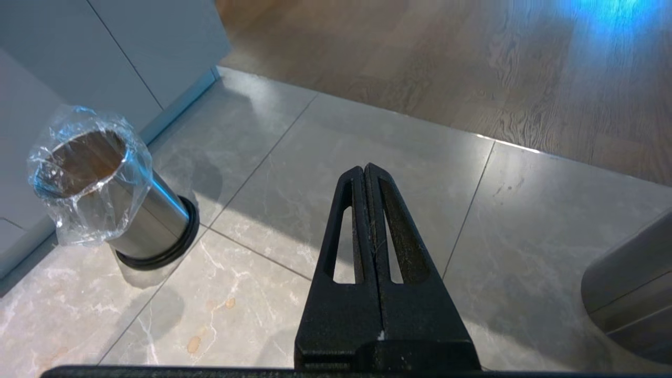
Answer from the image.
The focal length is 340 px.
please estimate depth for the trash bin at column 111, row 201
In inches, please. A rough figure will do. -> Approximately 26 inches
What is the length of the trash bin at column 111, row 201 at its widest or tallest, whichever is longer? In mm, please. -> Approximately 384 millimetres
